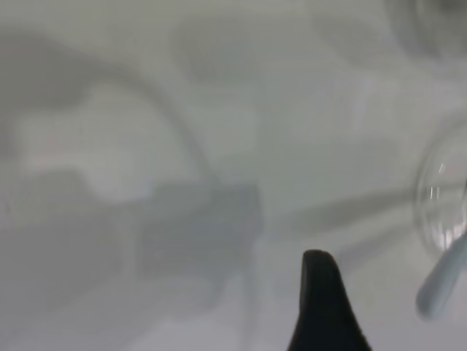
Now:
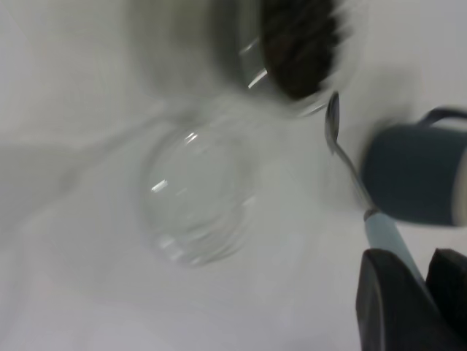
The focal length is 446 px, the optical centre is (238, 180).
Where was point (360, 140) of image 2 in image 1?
out of view
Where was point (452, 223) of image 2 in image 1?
out of view
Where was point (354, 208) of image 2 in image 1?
out of view
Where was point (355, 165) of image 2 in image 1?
out of view
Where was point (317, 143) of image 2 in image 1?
out of view
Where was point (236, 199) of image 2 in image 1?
out of view
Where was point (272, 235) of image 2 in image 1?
out of view
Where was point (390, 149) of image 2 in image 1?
out of view
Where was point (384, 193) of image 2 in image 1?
out of view
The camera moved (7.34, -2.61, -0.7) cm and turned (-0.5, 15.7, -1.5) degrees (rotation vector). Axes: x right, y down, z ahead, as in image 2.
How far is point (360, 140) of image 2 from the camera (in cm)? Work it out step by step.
Match in image 1: out of view, so can't triangulate
Depth by eye ≈ 41.5 cm
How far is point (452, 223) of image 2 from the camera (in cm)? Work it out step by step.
Match in image 1: out of view, so can't triangulate
Depth by eye ≈ 37.4 cm
